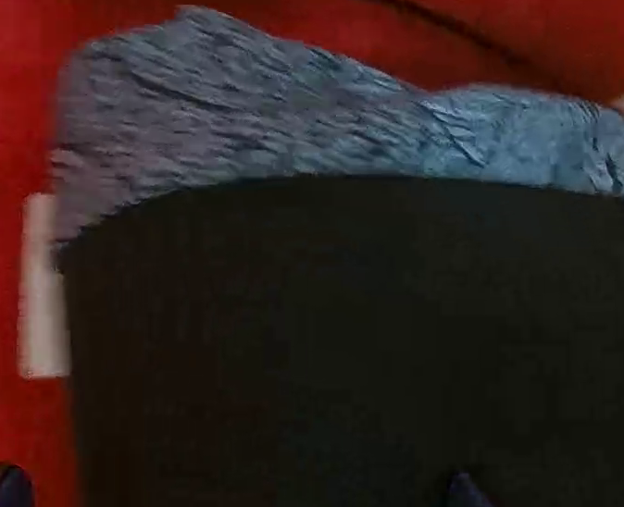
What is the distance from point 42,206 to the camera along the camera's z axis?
0.14 meters

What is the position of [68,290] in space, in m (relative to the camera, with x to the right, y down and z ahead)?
(-0.044, 0.006, 0.099)

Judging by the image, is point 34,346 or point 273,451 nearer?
point 273,451

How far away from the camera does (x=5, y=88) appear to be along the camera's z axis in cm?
14.7

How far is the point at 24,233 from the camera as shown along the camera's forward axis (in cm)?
14.2

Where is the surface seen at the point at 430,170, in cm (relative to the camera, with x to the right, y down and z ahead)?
(2.5, -1.7, 11.7)

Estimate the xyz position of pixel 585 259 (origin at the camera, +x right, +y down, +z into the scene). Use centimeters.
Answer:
(7.7, 0.0, 14.9)

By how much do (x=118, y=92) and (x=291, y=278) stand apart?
0.154 feet

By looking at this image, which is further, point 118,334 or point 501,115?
point 501,115

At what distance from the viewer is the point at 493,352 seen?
12.3 cm

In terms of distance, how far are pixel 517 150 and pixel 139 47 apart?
91 millimetres

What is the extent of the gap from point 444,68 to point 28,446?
0.679 ft

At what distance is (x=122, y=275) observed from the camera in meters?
0.10

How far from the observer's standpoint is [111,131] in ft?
0.32

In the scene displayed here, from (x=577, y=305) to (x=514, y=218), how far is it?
32 mm

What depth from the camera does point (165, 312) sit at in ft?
0.31

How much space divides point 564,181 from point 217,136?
10.3 cm

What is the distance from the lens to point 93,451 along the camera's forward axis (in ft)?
0.30

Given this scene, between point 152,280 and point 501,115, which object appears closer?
point 152,280

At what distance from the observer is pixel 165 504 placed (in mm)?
87
